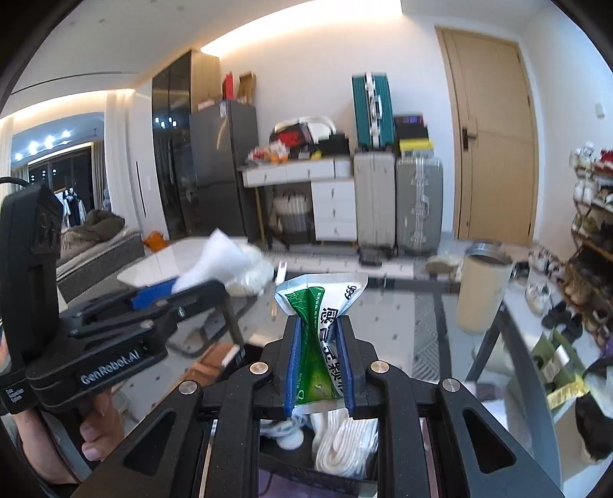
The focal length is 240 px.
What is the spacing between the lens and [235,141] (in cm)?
177.3

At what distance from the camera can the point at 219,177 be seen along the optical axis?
1.897 metres

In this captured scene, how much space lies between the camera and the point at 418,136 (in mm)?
1408

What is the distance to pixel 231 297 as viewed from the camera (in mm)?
497

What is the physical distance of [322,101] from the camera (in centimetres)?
180.2

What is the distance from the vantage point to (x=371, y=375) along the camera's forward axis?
75mm

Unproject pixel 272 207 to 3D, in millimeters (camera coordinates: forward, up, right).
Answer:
(2122, 545, -425)

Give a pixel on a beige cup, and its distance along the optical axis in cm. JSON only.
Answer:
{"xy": [482, 290], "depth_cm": 27.3}

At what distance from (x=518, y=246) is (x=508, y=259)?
2.189 metres

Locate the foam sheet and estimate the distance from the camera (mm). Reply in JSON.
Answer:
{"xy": [218, 261], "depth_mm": 148}

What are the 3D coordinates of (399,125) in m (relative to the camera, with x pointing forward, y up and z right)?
(1.443, 1.032, 0.599)

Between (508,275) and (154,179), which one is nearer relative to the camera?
(508,275)

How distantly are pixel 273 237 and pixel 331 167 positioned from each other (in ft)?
3.090

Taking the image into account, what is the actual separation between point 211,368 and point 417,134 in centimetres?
179.3

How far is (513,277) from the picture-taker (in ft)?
3.763

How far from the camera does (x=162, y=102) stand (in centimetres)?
181.0

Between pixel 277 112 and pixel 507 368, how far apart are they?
8.221 ft

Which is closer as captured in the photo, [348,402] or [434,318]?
[348,402]

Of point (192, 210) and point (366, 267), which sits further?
point (192, 210)
